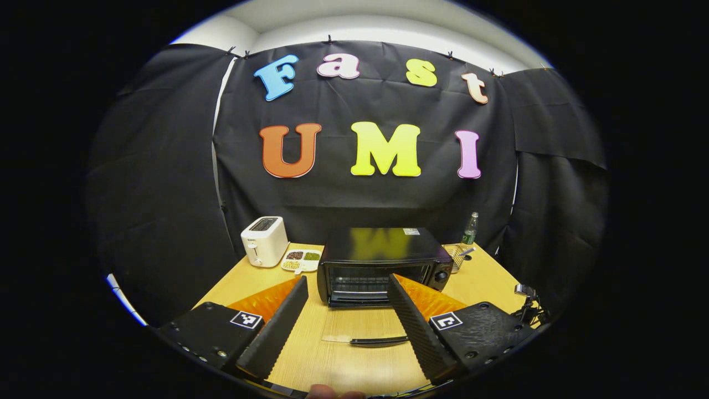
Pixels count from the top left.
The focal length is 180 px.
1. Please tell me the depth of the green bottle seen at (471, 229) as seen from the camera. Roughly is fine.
approx. 62 centimeters
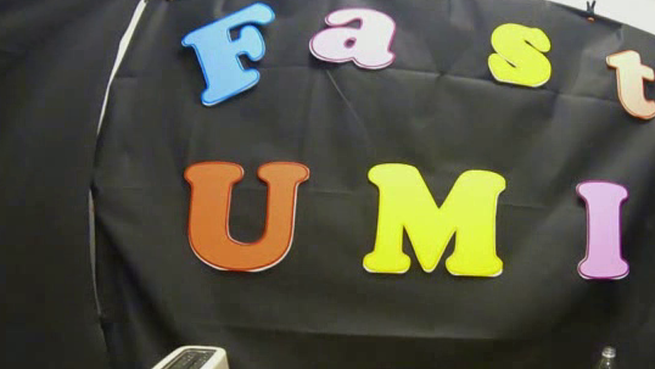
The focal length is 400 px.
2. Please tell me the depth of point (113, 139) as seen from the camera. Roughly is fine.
approx. 89 centimeters
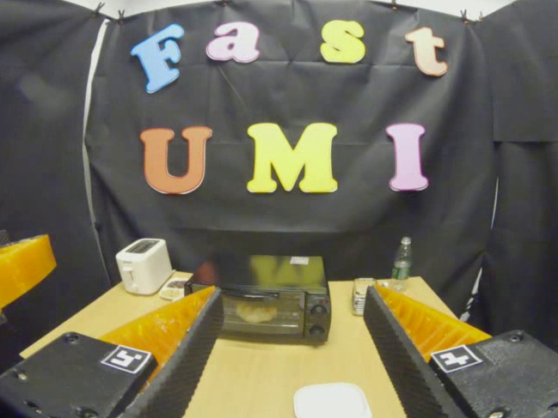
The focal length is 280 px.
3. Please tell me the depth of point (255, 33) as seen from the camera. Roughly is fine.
approx. 97 centimeters
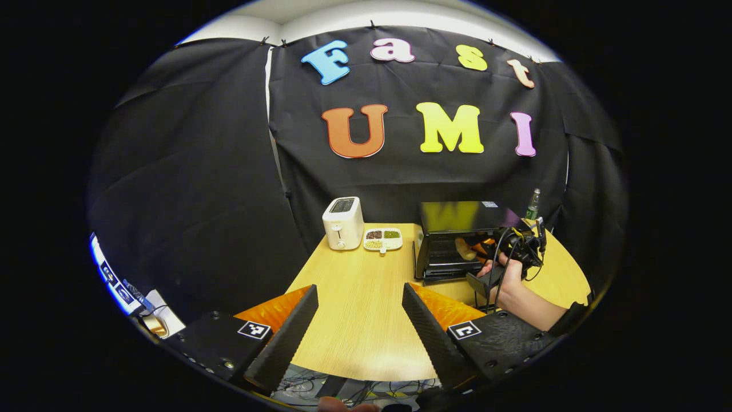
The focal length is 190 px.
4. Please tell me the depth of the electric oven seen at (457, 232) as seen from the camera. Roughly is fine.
approx. 40 centimeters
